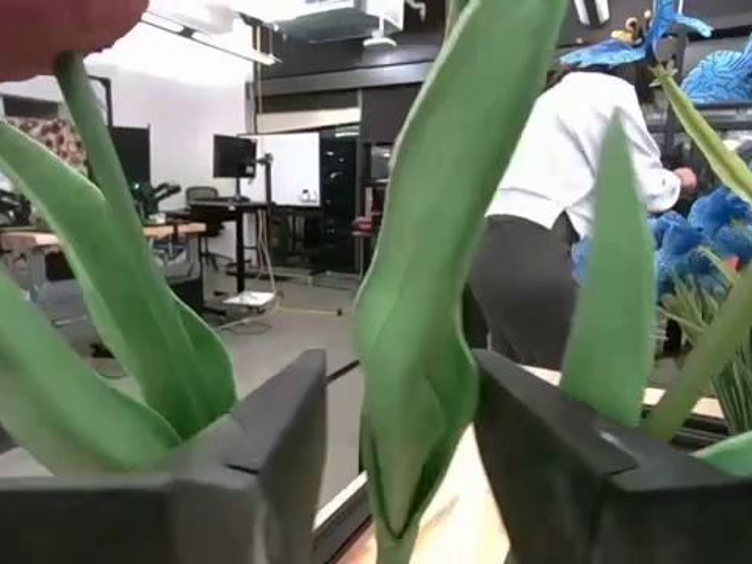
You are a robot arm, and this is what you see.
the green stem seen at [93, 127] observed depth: 7.7 centimetres
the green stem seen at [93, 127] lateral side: left
